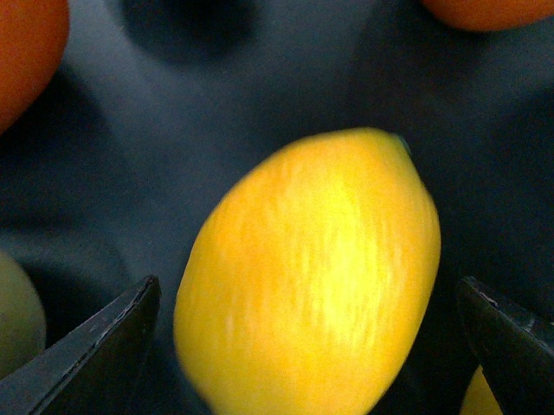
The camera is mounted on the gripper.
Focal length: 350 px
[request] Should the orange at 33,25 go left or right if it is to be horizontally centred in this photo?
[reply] Right.
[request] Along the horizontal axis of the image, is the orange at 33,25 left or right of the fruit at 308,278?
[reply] Left.
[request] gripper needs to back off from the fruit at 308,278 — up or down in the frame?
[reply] Down.
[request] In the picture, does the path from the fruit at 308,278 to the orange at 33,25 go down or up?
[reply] Up.
